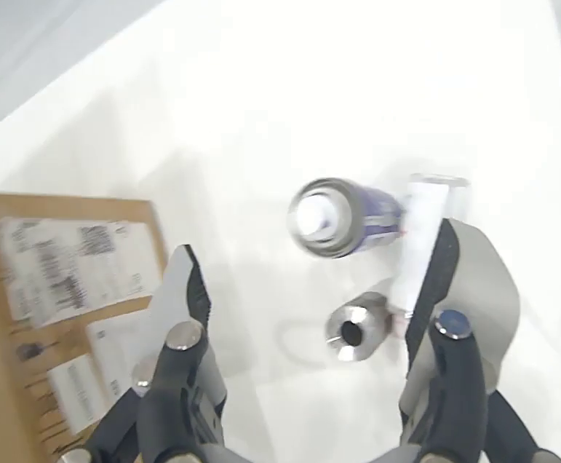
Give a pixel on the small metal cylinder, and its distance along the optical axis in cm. [353, 335], 23.5 cm
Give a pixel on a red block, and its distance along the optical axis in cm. not visible
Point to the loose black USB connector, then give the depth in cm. not in this picture
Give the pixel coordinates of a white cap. [317, 215]
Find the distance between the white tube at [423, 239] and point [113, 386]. 25.7 cm
